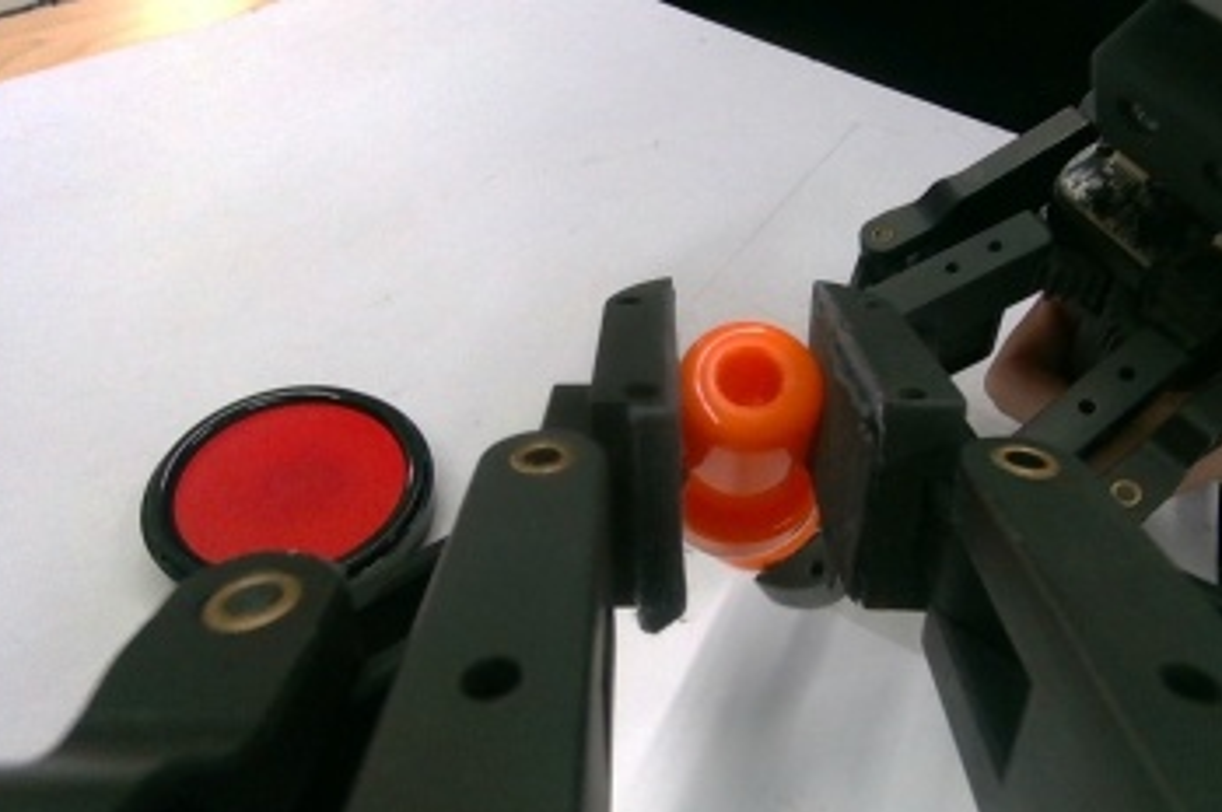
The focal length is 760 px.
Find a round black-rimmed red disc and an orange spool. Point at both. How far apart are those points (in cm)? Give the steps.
Round black-rimmed red disc: at (295, 477), depth ≈ 19.7 cm
Orange spool: at (747, 369), depth ≈ 10.3 cm
Offset in the image plane ≈ 11.2 cm
Depth offset = 19.7 - 10.3 = 9.4 cm
Distance = √(offset in the image plane² + depth offset²) = √(11.2² + 9.4²) = 14.6 cm
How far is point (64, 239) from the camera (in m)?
0.257
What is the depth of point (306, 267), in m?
0.267
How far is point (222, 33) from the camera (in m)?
0.366
